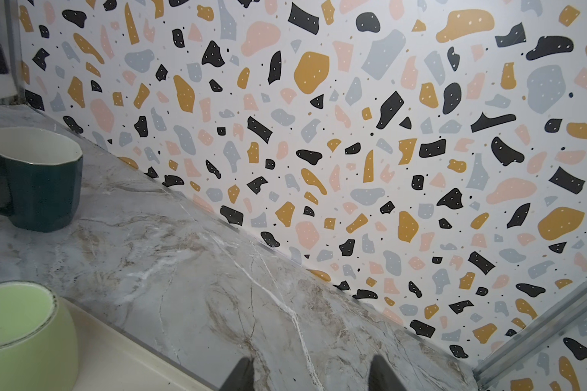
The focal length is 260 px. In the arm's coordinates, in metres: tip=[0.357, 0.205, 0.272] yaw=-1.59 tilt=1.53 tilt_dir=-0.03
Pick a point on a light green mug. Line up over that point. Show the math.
Light green mug: at (12, 328)
Going straight down, the gripper lands: below the image
Offset right in the image ≈ -0.169 m
Offset up in the image ≈ 0.073 m
Image right, in the arm's axes = (cos(yaw), sin(yaw)) = (cos(-1.59), sin(-1.59)) = (-0.019, -1.000)
Image up, in the arm's axes = (-sin(yaw), cos(yaw)) = (1.000, -0.019)
Move = offset right × image right + offset up × image up = -0.169 × (-0.019, -1.000) + 0.073 × (1.000, -0.019) = (0.076, 0.168) m
Target = tip + move = (0.357, 0.205) + (0.076, 0.168) = (0.433, 0.373) m
Distance to move = √(0.076² + 0.168²) = 0.184 m
Lined up before the move (within 0.02 m)? 0.184 ≥ 0.02, so no
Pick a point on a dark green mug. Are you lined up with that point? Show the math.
Dark green mug: at (33, 164)
Going straight down, the gripper lands: below the image
Offset right in the image ≈ -0.289 m
Offset up in the image ≈ 0.234 m
Image right, in the arm's axes = (cos(yaw), sin(yaw)) = (cos(-1.59), sin(-1.59)) = (-0.019, -1.000)
Image up, in the arm's axes = (-sin(yaw), cos(yaw)) = (1.000, -0.019)
Move = offset right × image right + offset up × image up = -0.289 × (-0.019, -1.000) + 0.234 × (1.000, -0.019) = (0.239, 0.285) m
Target = tip + move = (0.357, 0.205) + (0.239, 0.285) = (0.596, 0.490) m
Distance to move = √(0.239² + 0.285²) = 0.372 m
Lined up (within 0.02 m)? 0.372 ≥ 0.02, so no
